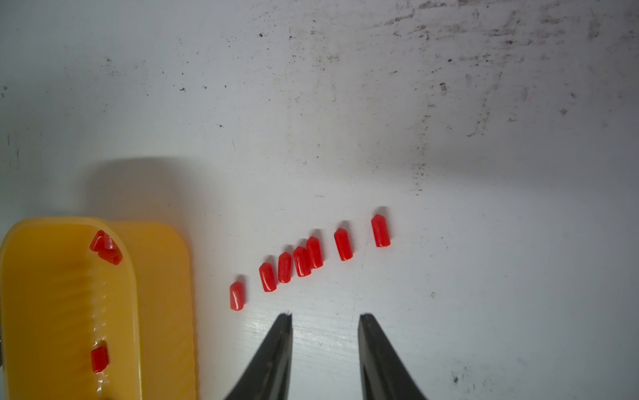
1. How far past the fingertips, in the pointing direction, is the shallow yellow-orange plastic tray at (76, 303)?
0.110 m
2. How far left/right must the TCP travel to sit in line with the shallow yellow-orange plastic tray?
Left 0.274 m
